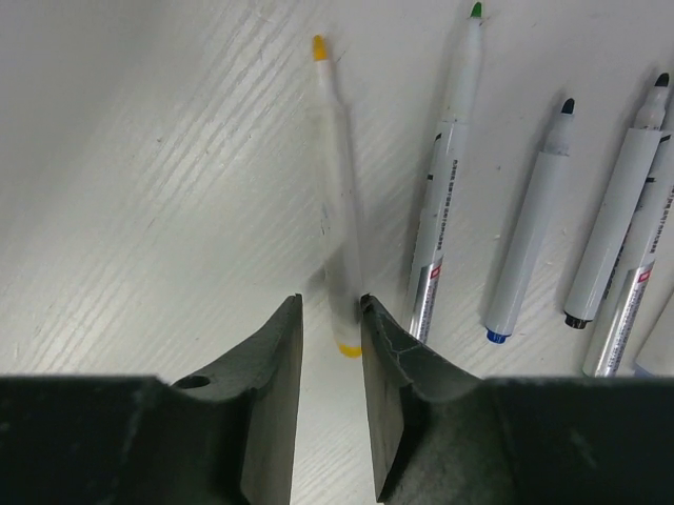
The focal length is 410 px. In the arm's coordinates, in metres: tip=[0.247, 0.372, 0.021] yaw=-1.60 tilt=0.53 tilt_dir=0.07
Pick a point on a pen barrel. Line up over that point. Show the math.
Pen barrel: at (551, 168)
Spot straight below the gripper: (332, 294)
Offset right in the image ≈ 0.071 m
Offset up in the image ≈ 0.048 m
Image right, in the arm's axes = (cos(yaw), sin(yaw)) = (cos(-1.60), sin(-1.60)) = (-0.029, -1.000)
Image up, in the arm's axes = (-sin(yaw), cos(yaw)) = (1.000, -0.029)
Move = offset right × image right + offset up × image up = 0.071 × (-0.029, -1.000) + 0.048 × (1.000, -0.029) = (0.046, -0.072) m
Goal = tip + move = (0.247, 0.372) + (0.046, -0.072) = (0.293, 0.300) m
Length of the move = √(0.046² + (-0.072)²) = 0.085 m
Lined up before the move (within 0.02 m)? 0.085 ≥ 0.02, so no
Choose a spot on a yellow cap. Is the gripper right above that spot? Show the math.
Yellow cap: at (319, 44)
Spot straight below the gripper: (332, 294)
Offset right in the image ≈ -0.003 m
Offset up in the image ≈ 0.085 m
Image right, in the arm's axes = (cos(yaw), sin(yaw)) = (cos(-1.60), sin(-1.60)) = (-0.029, -1.000)
Image up, in the arm's axes = (-sin(yaw), cos(yaw)) = (1.000, -0.029)
Move = offset right × image right + offset up × image up = -0.003 × (-0.029, -1.000) + 0.085 × (1.000, -0.029) = (0.085, 0.001) m
Goal = tip + move = (0.247, 0.372) + (0.085, 0.001) = (0.332, 0.373) m
Length of the move = √(0.085² + 0.001²) = 0.085 m
Lined up (within 0.02 m)? 0.085 ≥ 0.02, so no
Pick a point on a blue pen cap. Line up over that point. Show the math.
Blue pen cap: at (495, 337)
Spot straight below the gripper: (332, 294)
Offset right in the image ≈ 0.061 m
Offset up in the image ≈ -0.015 m
Image right, in the arm's axes = (cos(yaw), sin(yaw)) = (cos(-1.60), sin(-1.60)) = (-0.029, -1.000)
Image up, in the arm's axes = (-sin(yaw), cos(yaw)) = (1.000, -0.029)
Move = offset right × image right + offset up × image up = 0.061 × (-0.029, -1.000) + (-0.015) × (1.000, -0.029) = (-0.017, -0.061) m
Goal = tip + move = (0.247, 0.372) + (-0.017, -0.061) = (0.230, 0.311) m
Length of the move = √((-0.017)² + (-0.061)²) = 0.063 m
Lined up before the move (within 0.02 m)? 0.063 ≥ 0.02, so no
